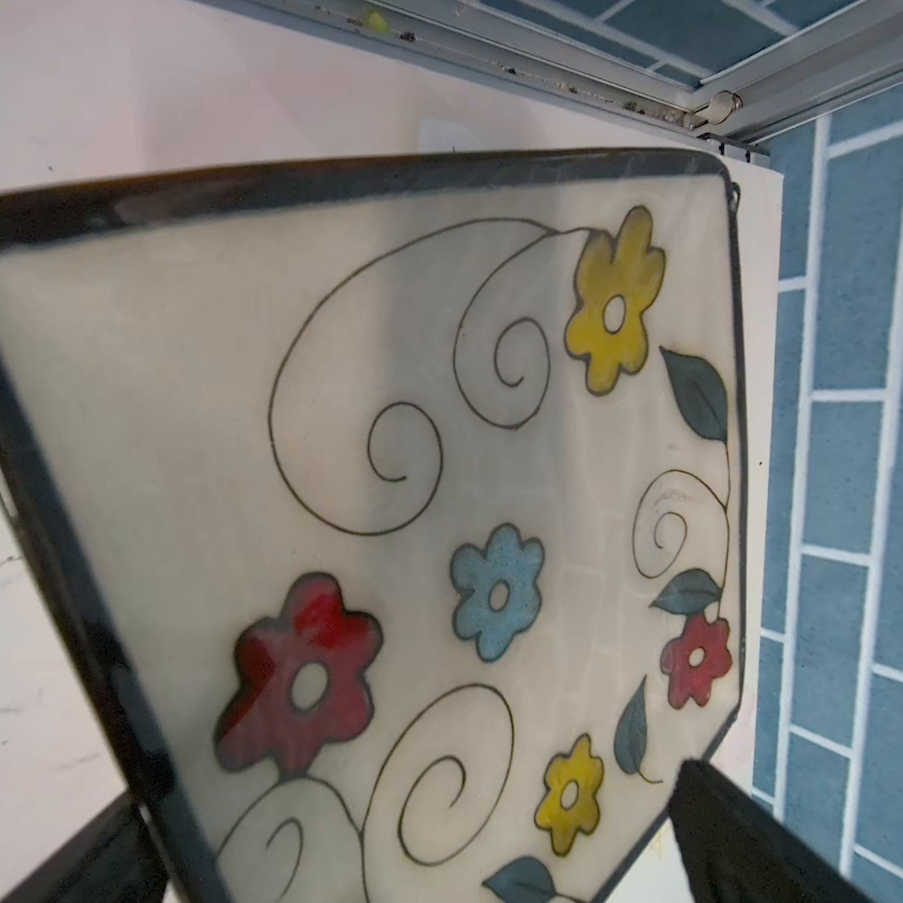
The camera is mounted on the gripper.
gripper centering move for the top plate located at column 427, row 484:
0.2 centimetres right / 3.5 centimetres up
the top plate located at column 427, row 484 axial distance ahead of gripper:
4.8 centimetres
